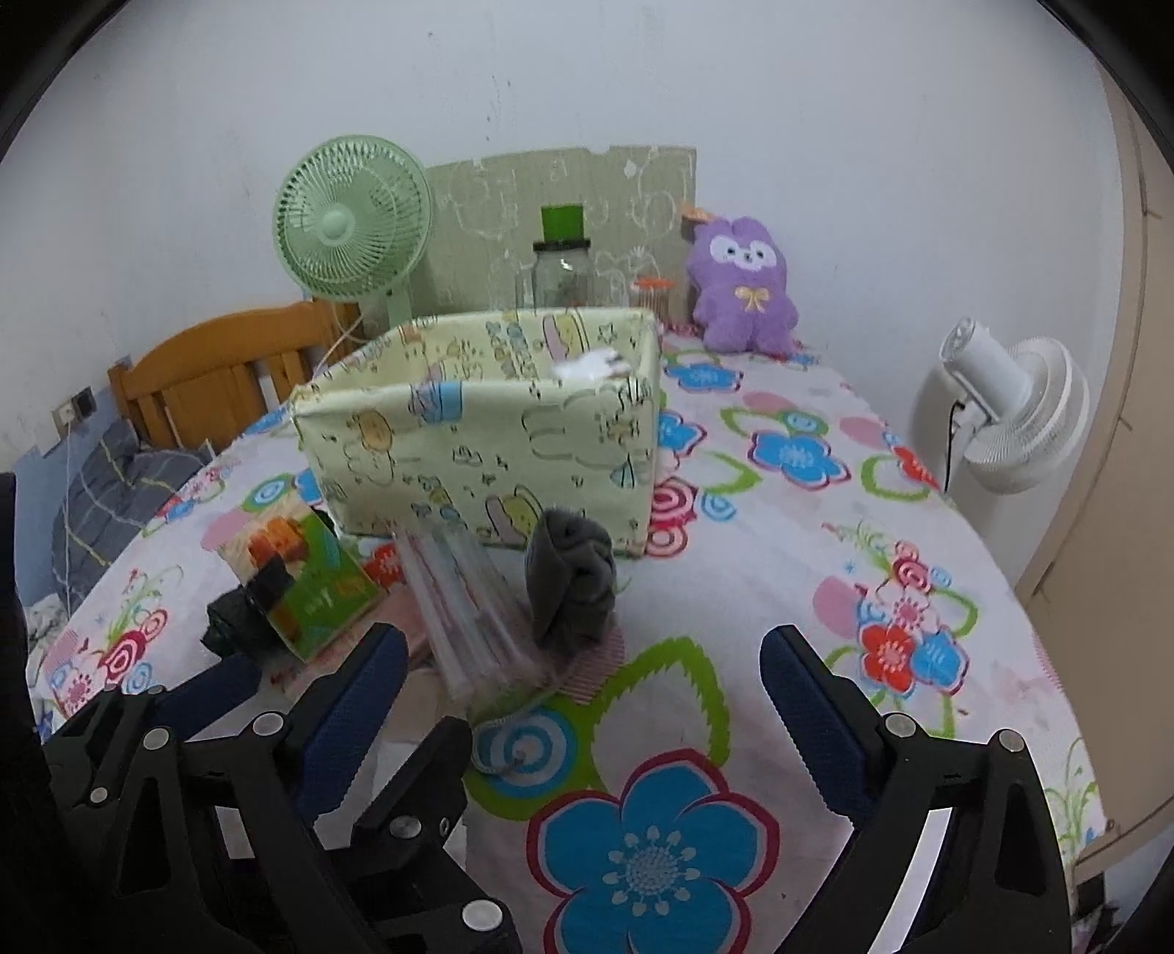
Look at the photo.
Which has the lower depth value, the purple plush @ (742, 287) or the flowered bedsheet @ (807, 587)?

The flowered bedsheet

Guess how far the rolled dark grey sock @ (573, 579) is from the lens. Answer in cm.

Around 16.9cm

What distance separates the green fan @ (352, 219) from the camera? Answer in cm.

Around 38.2cm

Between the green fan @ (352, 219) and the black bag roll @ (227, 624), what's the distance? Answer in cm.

Around 44.0cm

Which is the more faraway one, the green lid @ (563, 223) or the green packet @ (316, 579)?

The green lid

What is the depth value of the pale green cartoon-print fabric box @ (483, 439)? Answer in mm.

Around 207mm

